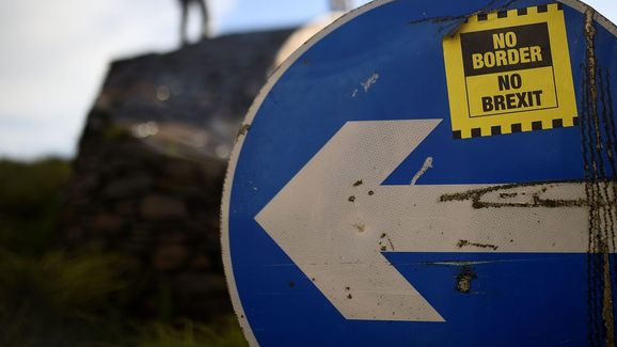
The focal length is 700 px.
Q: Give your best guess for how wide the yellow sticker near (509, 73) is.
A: 0.167 m
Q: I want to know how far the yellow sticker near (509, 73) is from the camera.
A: 0.852 m
